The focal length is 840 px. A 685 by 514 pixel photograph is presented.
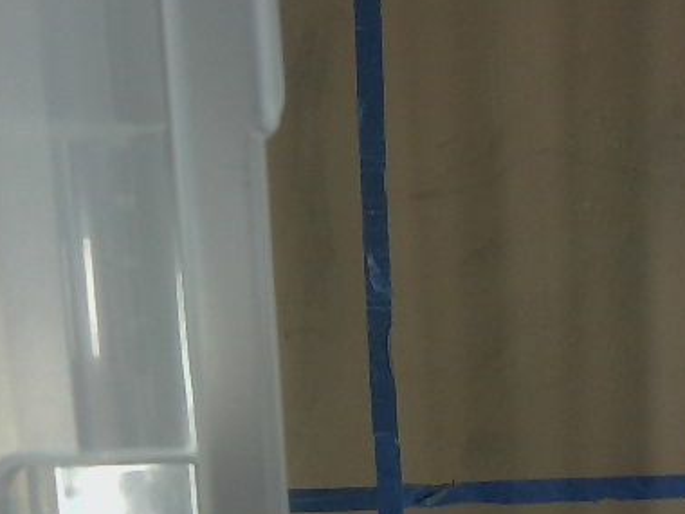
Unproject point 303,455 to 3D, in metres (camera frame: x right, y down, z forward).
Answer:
(-0.015, 0.079, 0.336)

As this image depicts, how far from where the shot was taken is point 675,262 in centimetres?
31.6

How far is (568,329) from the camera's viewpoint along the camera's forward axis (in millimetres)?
322

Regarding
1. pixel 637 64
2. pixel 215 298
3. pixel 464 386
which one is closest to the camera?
pixel 215 298

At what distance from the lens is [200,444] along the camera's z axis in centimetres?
14.6

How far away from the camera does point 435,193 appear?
318mm

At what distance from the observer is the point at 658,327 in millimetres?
320

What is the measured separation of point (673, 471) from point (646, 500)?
1.6cm

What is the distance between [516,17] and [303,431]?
17.9 cm

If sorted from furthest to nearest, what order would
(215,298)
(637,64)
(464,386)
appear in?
(464,386) → (637,64) → (215,298)

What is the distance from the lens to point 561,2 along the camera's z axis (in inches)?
12.00

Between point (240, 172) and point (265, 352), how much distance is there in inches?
1.23

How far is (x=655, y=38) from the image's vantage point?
30.5 cm

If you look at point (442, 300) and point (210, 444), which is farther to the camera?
point (442, 300)

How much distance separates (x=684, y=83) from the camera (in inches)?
12.06

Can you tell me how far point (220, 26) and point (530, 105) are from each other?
7.75 inches

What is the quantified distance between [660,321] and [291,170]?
0.154m

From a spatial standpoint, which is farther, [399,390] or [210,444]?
[399,390]

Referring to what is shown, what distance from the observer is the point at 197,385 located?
0.145 metres

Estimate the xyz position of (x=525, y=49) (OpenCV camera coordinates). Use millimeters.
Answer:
(68, -77, 308)

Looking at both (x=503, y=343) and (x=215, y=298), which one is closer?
(x=215, y=298)

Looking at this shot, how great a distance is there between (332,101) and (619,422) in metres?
0.168

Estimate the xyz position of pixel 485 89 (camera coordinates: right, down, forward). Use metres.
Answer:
(0.054, -0.063, 0.311)
